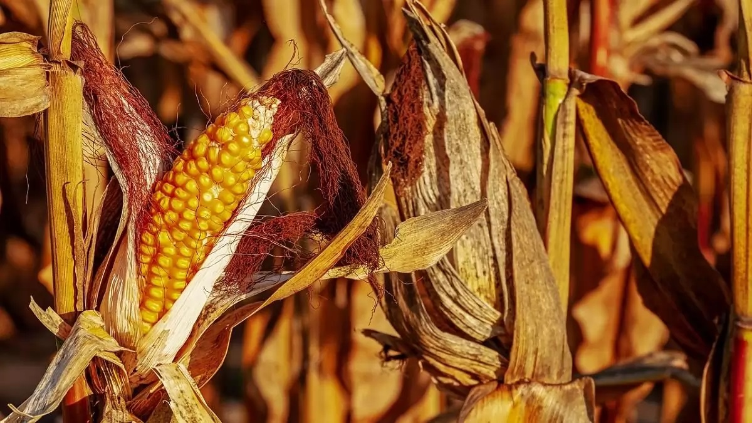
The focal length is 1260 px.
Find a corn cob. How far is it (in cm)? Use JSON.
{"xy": [199, 201], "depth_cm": 83.4}
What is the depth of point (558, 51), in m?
1.028
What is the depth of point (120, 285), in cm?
84.6
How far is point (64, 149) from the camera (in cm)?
80.3
